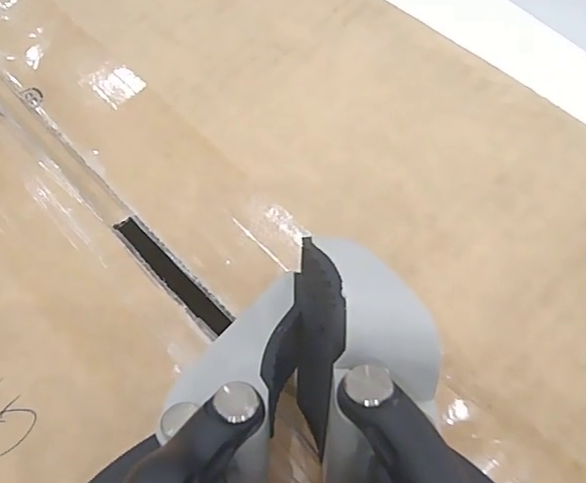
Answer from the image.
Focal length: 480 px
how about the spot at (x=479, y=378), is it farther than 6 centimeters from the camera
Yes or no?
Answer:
yes
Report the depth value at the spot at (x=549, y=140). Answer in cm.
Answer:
about 14.5 centimeters
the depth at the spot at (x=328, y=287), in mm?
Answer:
about 95 millimeters
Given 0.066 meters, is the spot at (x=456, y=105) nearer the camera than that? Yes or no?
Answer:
no
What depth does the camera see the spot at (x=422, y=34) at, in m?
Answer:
about 0.169 meters
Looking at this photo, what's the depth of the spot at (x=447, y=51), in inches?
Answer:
about 6.5 inches
